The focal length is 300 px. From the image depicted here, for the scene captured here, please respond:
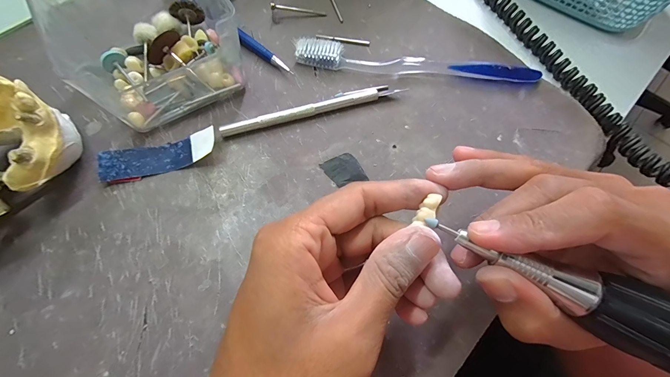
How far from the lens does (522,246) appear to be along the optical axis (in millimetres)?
112

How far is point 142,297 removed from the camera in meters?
0.17

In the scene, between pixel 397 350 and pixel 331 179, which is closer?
pixel 397 350

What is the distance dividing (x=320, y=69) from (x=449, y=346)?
0.681ft

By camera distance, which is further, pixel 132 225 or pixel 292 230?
pixel 132 225

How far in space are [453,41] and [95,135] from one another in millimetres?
279

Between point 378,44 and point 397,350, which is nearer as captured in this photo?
point 397,350

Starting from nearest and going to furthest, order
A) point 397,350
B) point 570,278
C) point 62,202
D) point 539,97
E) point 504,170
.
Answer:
point 570,278
point 504,170
point 397,350
point 62,202
point 539,97

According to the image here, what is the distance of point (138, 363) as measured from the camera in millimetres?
156

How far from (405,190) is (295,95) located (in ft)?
0.41

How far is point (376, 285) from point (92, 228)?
0.579ft

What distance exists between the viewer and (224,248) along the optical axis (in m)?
0.18

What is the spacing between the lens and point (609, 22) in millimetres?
251

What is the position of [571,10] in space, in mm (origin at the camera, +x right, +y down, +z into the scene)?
(208, -157, 261)

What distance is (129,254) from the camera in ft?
0.57

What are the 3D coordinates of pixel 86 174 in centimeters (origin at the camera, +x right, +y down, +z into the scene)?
(-16.1, -0.9, 19.2)

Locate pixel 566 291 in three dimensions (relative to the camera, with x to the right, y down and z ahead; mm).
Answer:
(92, 41, 117)

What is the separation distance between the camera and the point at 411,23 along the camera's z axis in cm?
25.3

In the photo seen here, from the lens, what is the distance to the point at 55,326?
0.16 m

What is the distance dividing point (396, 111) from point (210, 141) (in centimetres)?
13.2

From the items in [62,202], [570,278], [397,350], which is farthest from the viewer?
[62,202]

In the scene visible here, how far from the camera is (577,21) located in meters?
0.27

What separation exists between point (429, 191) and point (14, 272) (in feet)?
0.77
